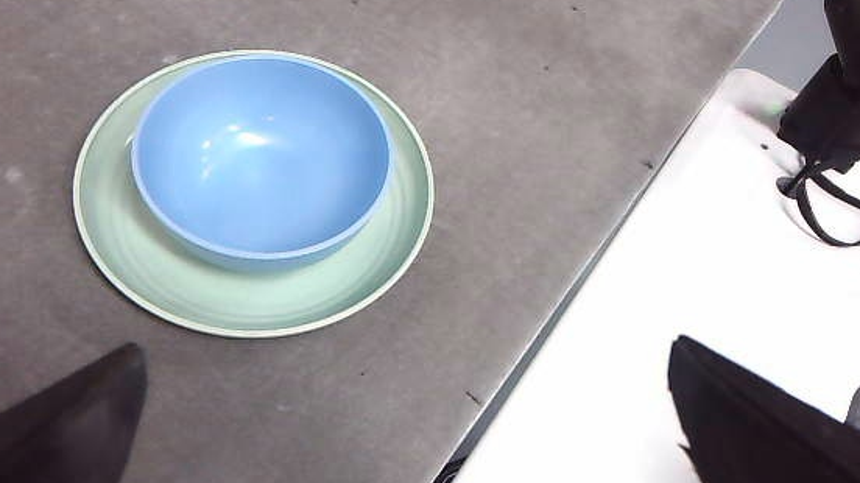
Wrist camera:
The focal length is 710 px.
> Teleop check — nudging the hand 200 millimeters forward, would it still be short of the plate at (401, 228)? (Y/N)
Y
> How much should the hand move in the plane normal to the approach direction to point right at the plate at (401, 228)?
7 millimeters to the left and 99 millimeters down
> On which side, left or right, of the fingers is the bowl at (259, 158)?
Left
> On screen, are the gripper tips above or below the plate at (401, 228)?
Below
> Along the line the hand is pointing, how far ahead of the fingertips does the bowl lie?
312 millimeters
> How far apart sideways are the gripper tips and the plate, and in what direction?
7 millimeters to the left
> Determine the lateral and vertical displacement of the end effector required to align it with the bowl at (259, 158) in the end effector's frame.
95 millimeters to the left and 64 millimeters down
